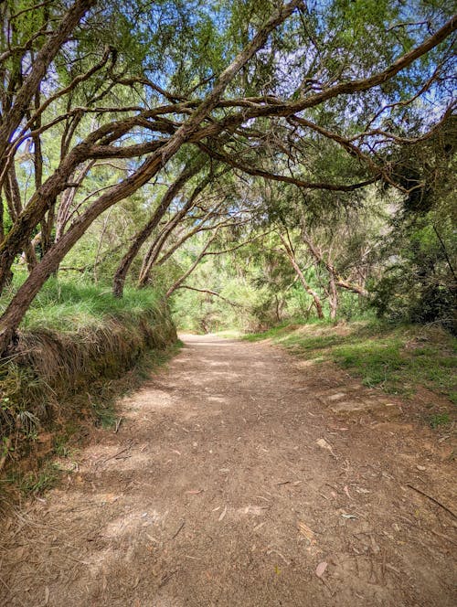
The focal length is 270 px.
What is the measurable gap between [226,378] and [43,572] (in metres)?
3.59

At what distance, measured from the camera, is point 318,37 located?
12.8ft

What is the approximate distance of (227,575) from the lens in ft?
4.61

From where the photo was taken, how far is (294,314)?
48.4 ft

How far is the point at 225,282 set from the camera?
22781 mm

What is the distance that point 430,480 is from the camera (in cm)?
199

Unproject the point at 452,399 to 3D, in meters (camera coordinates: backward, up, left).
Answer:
(-2.83, -1.01, -2.37)

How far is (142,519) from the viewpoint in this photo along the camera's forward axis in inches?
68.3

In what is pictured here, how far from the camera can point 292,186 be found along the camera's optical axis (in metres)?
5.26

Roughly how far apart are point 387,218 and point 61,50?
6.72 meters

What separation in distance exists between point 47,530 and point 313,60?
19.9 ft

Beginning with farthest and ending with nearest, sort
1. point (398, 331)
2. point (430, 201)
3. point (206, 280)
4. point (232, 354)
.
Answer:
1. point (206, 280)
2. point (232, 354)
3. point (398, 331)
4. point (430, 201)

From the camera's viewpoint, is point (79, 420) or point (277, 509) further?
point (79, 420)

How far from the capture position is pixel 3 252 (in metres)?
2.28

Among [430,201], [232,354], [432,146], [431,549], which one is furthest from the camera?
[232,354]

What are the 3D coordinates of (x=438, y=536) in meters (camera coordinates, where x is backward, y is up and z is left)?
(-1.58, -1.37, -1.23)

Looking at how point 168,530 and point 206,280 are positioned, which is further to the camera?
point 206,280

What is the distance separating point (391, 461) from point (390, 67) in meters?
3.61

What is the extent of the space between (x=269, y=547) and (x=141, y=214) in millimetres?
9196

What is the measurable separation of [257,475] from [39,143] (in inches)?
205

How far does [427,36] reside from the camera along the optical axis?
3301 millimetres

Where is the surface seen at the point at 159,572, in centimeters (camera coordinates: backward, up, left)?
(-142, -142, 36)

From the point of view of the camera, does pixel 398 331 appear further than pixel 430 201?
Yes
